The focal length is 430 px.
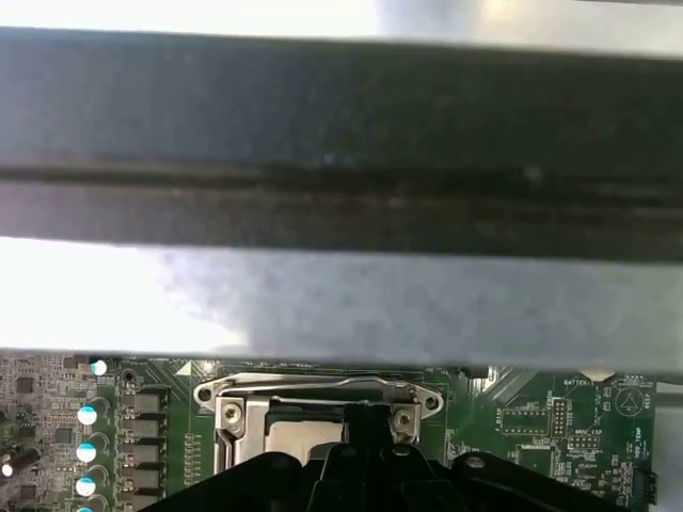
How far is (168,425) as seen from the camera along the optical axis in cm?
17.5

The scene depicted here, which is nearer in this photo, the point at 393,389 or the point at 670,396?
the point at 393,389

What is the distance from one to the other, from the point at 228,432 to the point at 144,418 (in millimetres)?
35

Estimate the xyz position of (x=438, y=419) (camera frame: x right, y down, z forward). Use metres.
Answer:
(0.041, 0.066, 0.176)

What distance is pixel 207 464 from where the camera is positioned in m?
0.175

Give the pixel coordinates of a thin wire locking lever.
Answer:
(319, 378)

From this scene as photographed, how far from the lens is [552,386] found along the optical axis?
0.177 m

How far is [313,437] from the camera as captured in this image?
0.169 meters

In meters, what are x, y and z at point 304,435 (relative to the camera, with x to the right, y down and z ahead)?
(-0.014, 0.070, 0.169)

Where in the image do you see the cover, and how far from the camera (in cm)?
(319, 400), 17.3 cm

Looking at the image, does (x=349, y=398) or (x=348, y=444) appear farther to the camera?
(x=349, y=398)

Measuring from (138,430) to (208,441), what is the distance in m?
0.028

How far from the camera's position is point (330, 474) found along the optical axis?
3.89 inches

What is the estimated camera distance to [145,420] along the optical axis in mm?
170

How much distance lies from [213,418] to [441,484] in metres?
0.112

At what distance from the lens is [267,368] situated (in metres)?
0.174

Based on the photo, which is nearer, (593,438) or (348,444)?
(348,444)

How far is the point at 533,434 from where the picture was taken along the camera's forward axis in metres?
0.177

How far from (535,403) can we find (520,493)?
9.2 cm
